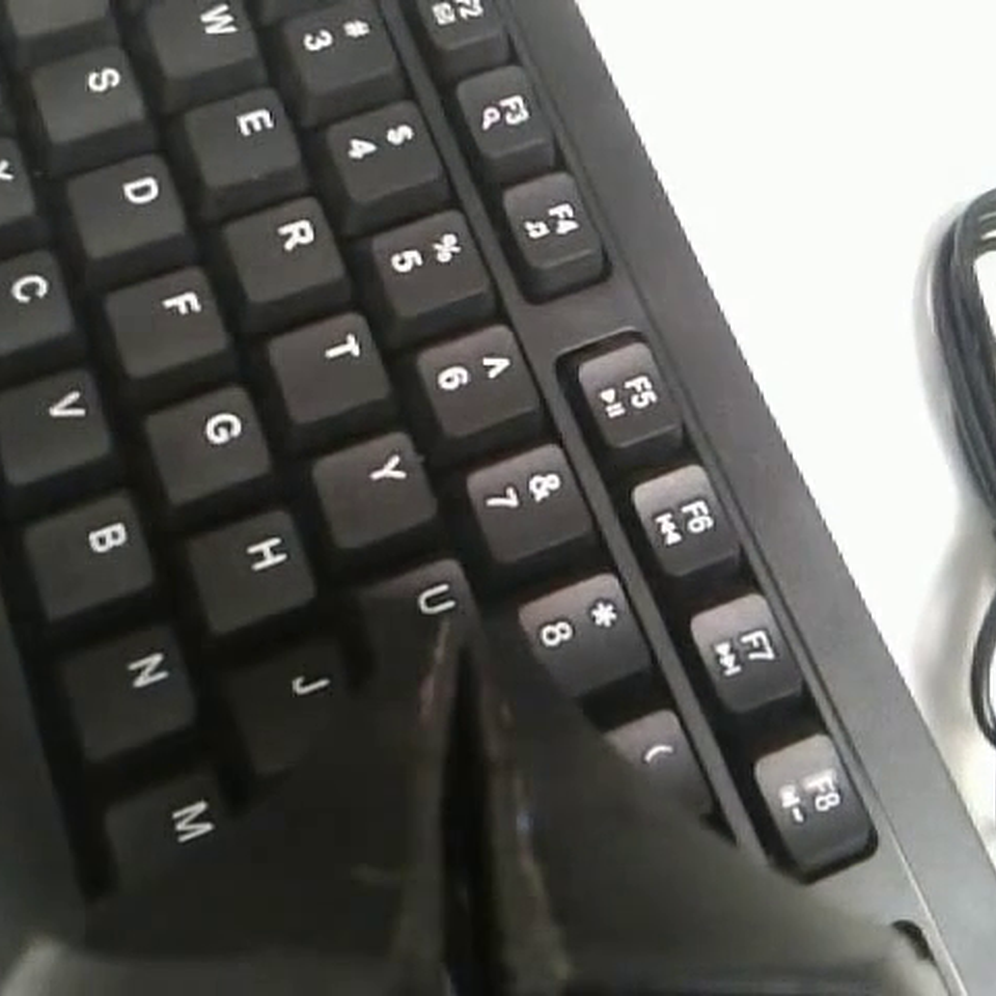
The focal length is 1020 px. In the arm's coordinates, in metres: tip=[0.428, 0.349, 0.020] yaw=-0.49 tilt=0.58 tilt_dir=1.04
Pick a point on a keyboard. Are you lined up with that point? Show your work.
Keyboard: at (183, 320)
Where the gripper would land: (455, 738)
Offset right in the picture ≈ -0.039 m
Offset up in the picture ≈ 0.056 m
Picture right, in the arm's axes = (cos(yaw), sin(yaw)) = (cos(-0.49), sin(-0.49)) = (0.882, -0.471)
Picture up, in the arm's axes = (-sin(yaw), cos(yaw)) = (0.471, 0.882)
Move = offset right × picture right + offset up × picture up = -0.039 × (0.882, -0.471) + 0.056 × (0.471, 0.882) = (-0.008, 0.068) m
Goal = tip + move = (0.428, 0.349) + (-0.008, 0.068) = (0.420, 0.417) m
Distance to move = √((-0.008)² + 0.068²) = 0.068 m
Lined up (within 0.02 m)? 0.068 ≥ 0.02, so no
